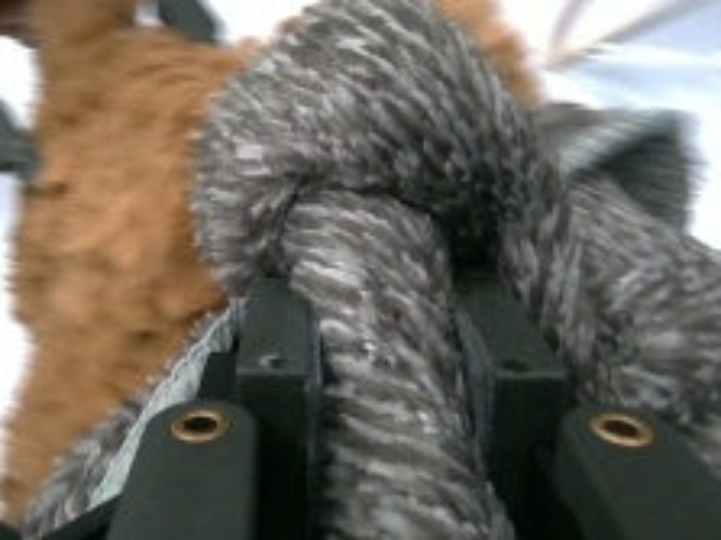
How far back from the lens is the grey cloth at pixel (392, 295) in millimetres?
85 mm from the camera.
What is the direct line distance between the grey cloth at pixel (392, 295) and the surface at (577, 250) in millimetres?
My estimate is 32 mm.
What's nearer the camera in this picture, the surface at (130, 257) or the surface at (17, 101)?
Should be the surface at (130, 257).
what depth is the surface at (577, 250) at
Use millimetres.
Roughly 103 mm.
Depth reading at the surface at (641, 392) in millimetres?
It's about 98 mm away.
